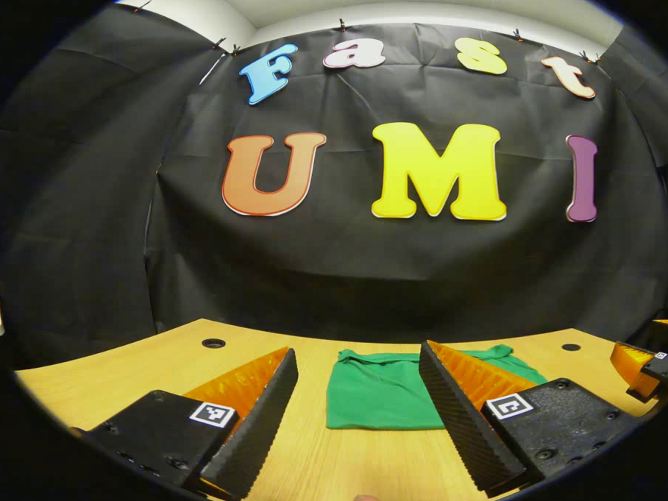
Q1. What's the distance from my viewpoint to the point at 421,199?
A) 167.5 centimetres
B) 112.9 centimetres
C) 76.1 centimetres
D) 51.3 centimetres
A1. D

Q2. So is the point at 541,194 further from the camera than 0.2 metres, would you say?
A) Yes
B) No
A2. A

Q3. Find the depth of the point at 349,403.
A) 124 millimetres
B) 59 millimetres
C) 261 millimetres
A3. C

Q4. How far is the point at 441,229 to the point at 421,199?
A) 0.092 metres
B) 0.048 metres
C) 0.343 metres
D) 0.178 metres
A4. A

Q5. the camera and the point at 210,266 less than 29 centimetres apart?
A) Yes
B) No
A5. B

